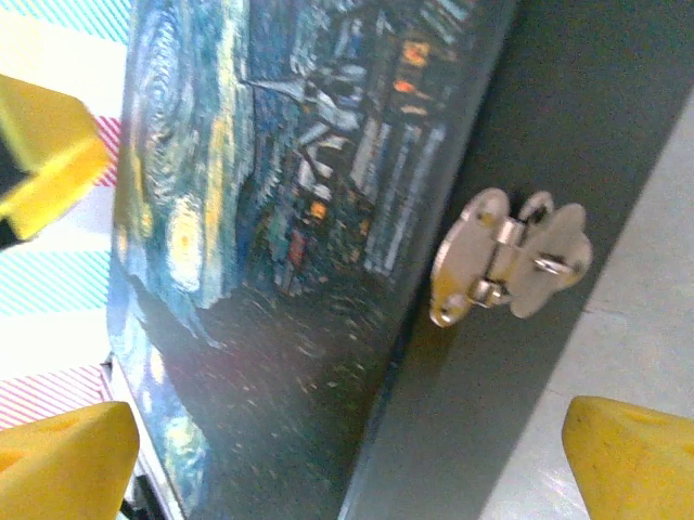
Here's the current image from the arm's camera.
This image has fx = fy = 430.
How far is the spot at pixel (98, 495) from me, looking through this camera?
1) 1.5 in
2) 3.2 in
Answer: 2)
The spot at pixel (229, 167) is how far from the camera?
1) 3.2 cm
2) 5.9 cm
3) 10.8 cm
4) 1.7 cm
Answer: 3)
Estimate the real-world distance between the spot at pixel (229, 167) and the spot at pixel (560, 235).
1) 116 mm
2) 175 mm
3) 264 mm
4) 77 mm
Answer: 4)
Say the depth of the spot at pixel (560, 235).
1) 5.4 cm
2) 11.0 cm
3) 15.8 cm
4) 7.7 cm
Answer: 4)
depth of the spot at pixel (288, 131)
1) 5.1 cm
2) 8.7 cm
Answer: 2)
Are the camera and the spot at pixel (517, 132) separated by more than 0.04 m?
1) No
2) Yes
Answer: 2)
